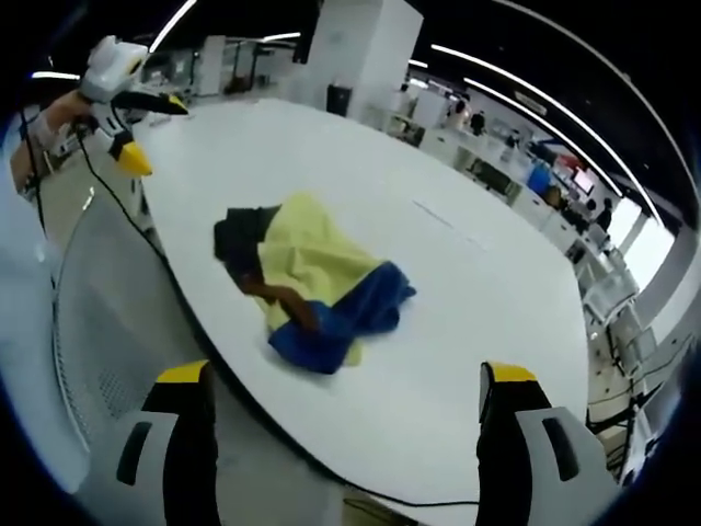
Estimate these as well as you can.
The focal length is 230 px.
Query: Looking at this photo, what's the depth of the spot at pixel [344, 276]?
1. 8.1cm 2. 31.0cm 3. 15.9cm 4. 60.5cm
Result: 2
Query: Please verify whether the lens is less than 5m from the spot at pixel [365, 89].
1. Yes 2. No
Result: 1
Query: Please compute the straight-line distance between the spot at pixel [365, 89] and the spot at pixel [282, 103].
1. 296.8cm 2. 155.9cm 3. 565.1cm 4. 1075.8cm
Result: 2
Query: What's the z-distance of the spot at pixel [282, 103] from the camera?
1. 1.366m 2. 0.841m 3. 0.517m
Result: 1
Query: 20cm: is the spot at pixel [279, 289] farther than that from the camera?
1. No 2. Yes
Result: 2
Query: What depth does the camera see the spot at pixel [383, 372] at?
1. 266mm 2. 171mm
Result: 1
